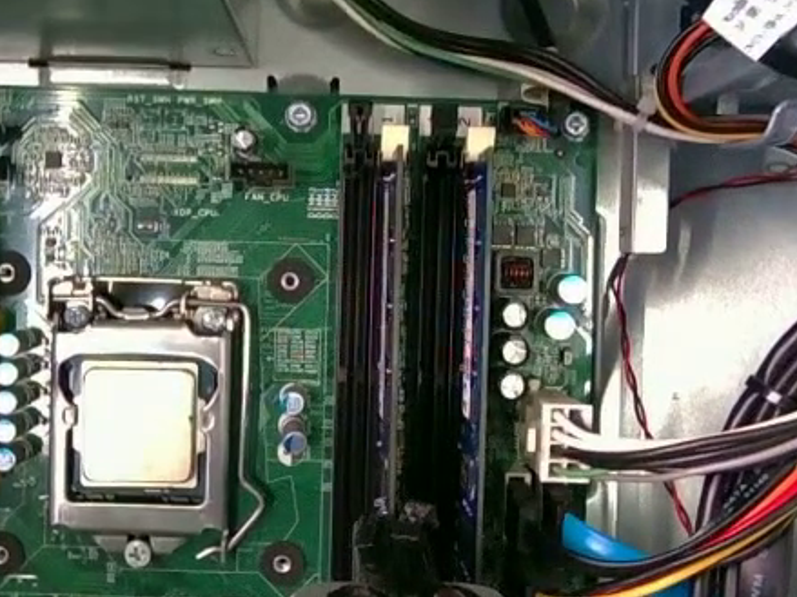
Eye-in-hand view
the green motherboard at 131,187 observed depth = 190 mm
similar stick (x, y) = 472,351
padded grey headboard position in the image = Not visible
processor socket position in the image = 138,425
